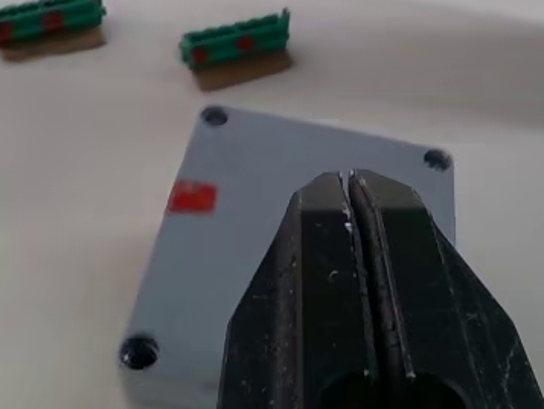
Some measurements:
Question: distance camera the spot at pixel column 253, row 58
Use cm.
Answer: Roughly 26.2 centimeters

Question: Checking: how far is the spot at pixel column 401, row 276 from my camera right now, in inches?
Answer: Roughly 2.6 inches

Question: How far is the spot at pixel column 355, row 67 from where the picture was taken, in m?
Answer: Roughly 0.271 meters

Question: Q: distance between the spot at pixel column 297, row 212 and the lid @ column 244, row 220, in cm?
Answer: Roughly 7.3 centimeters

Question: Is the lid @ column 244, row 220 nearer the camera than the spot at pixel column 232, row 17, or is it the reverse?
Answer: The lid @ column 244, row 220

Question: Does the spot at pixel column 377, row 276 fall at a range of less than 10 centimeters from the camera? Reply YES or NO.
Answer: YES

